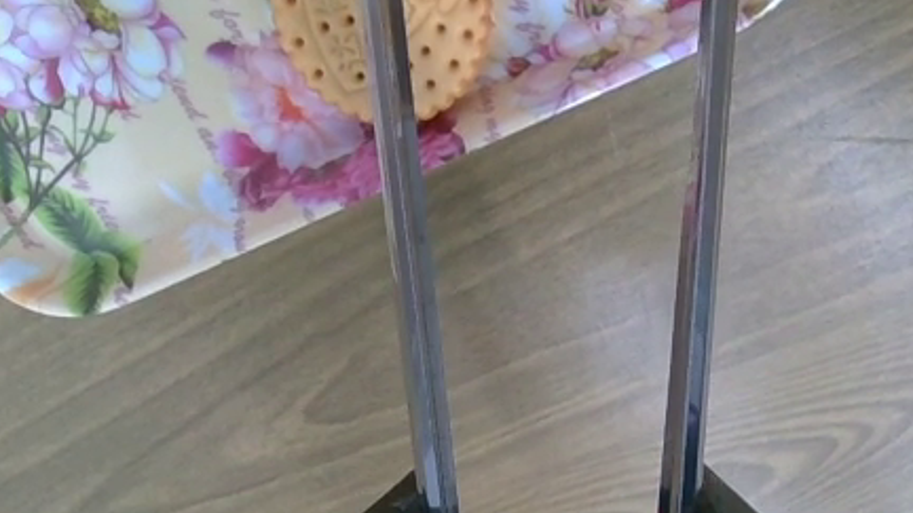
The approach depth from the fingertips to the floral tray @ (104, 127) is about 92 mm.
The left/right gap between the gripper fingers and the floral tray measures 110 mm left.
